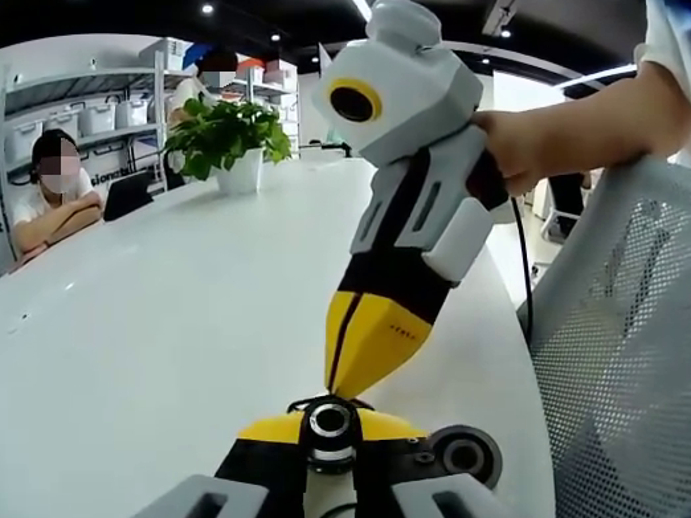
Which is farther from the spot the photo was taken from, the surface at column 278, row 49 or the surface at column 139, row 199? The surface at column 278, row 49
Between the surface at column 483, row 435 and the small metal wheel seen at column 330, row 424, how far is it? If something is missing from the image, reply "missing". Around 7.6 cm
What's the additional depth of the surface at column 240, row 81 compared with the potted plant seen at column 224, row 134? If something is missing from the image, reply "missing". Around 219.2 cm
